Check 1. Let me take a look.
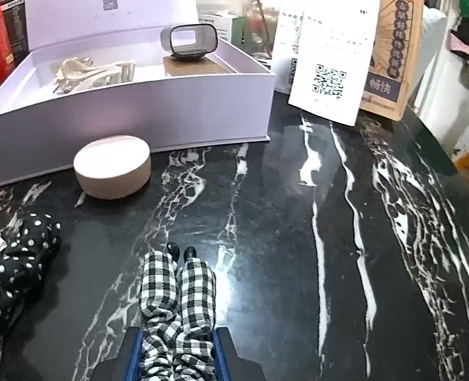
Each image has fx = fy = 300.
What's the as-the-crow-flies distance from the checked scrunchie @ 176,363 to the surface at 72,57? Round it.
38 cm

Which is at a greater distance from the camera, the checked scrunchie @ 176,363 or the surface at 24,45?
the surface at 24,45

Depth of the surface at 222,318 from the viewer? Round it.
13 cm

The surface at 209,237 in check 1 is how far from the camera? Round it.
16 cm

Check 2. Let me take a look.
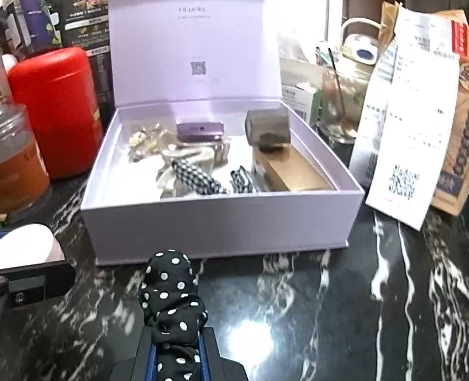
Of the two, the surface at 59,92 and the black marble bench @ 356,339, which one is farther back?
the surface at 59,92

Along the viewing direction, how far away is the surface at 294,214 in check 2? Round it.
23 cm

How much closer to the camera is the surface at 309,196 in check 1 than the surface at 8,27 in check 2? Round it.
7 cm

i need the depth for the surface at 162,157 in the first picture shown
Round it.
22 cm

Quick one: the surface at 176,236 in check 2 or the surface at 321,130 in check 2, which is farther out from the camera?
the surface at 321,130 in check 2

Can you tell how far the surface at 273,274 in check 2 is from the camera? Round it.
23 cm

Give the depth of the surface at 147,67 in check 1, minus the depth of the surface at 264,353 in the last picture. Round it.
20 cm

